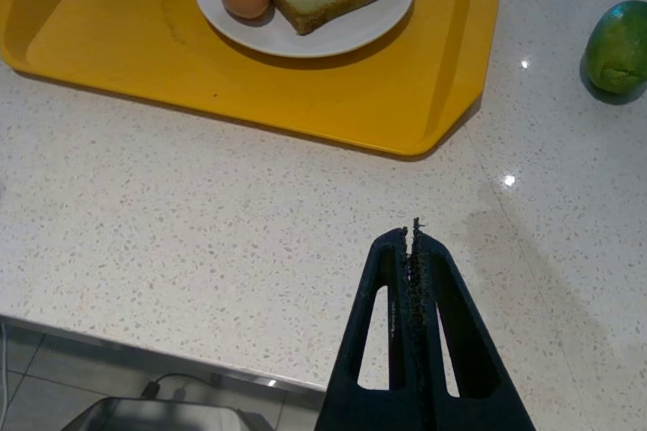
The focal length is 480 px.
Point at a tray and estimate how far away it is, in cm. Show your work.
Position in the image: (379, 98)
Edges: (46, 77), (484, 77)
Size in pixels = 484 - 46 = 438 px
Physical size ~ 36.0 cm
Distance = focal length * physical size / size in pixels = 480 * 36.0 / 438 = 39.5 cm
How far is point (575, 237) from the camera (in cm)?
36.8
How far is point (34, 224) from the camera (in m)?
0.36
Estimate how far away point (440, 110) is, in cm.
38.3
